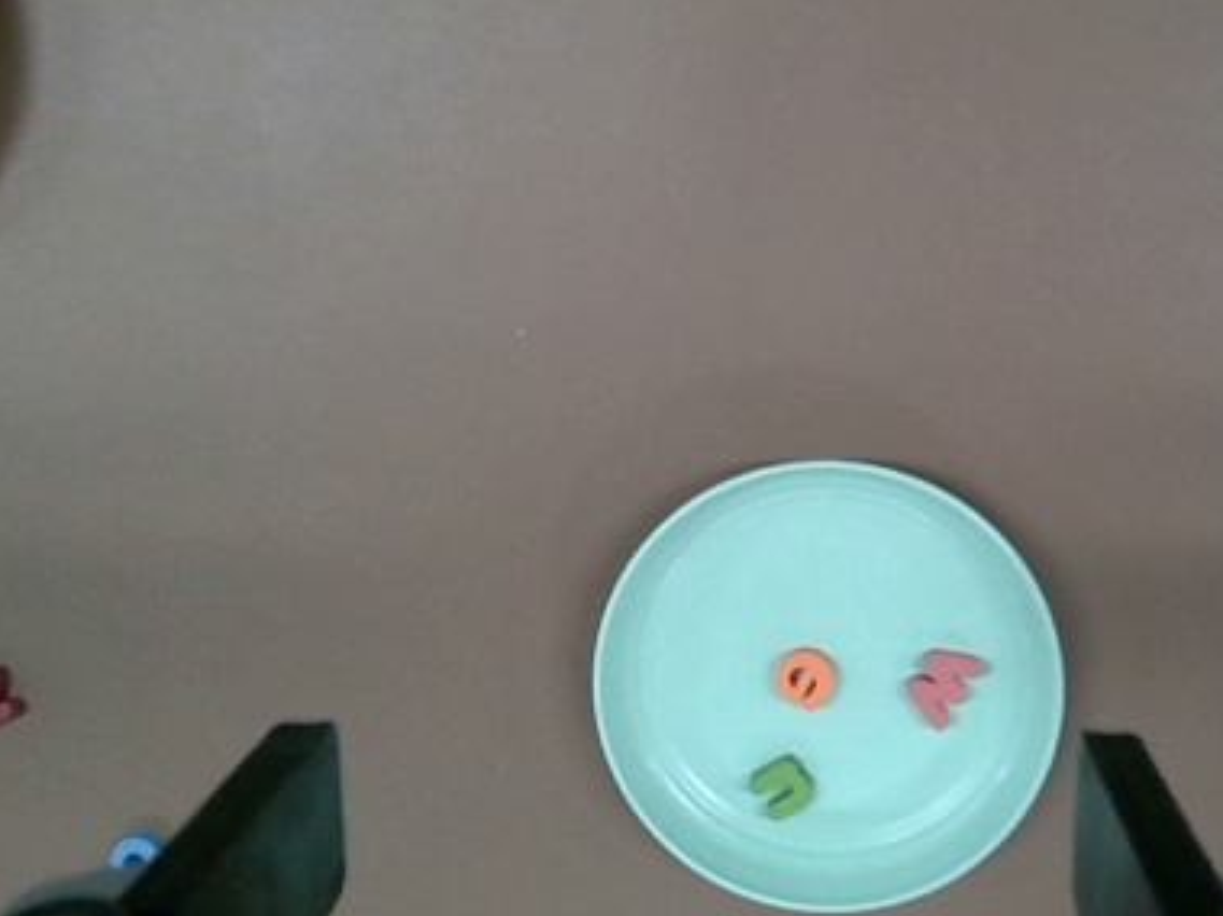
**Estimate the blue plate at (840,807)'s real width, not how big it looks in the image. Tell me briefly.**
The real-world width of the blue plate at (840,807) is close to 19.8 cm.

